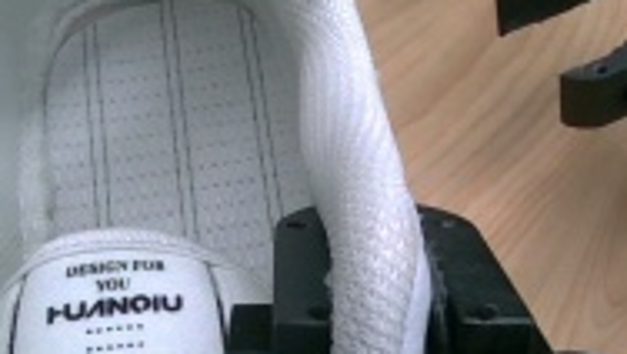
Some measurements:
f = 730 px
depth reading for the spot at (x=448, y=318) - 85 mm.
the spot at (x=381, y=298) camera depth - 79 mm.
camera proximity the spot at (x=491, y=322) vs the spot at (x=601, y=282) - The spot at (x=491, y=322).
